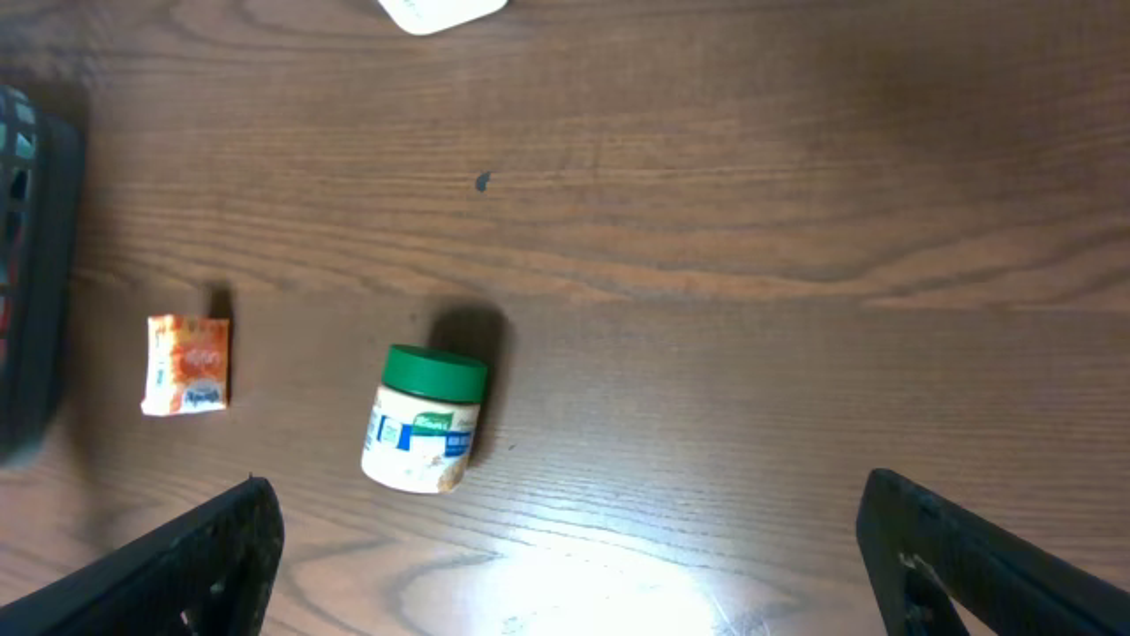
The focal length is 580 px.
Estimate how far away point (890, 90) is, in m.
0.347
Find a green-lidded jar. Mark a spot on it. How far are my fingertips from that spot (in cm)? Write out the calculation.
Where the fingertips would meet: at (558, 526), depth ≈ 9.5 cm
Green-lidded jar: at (433, 380), depth ≈ 35.0 cm
Ahead = object depth − fingertip depth = 35.0 − 9.5 = 25.5 cm
Right of the fingertips ≈ -7.7 cm
Down from the fingertips ≈ 0.5 cm
Straight-line distance = √(ahead² + right² + down²) = √(25.5² + (-7.7)² + 0.5²) = 26.6 cm
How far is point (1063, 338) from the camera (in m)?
0.313
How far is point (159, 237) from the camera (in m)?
0.501
